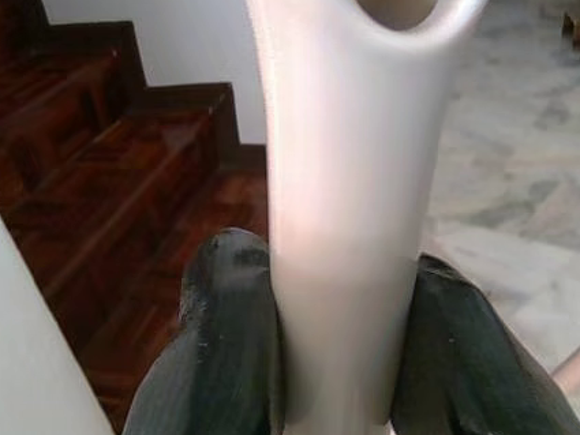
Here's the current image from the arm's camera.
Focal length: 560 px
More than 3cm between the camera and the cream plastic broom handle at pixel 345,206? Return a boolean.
true
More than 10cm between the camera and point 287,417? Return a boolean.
false
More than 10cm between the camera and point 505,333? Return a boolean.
false
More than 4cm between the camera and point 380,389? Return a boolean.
true
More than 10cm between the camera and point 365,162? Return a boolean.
false
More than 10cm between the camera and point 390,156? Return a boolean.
false
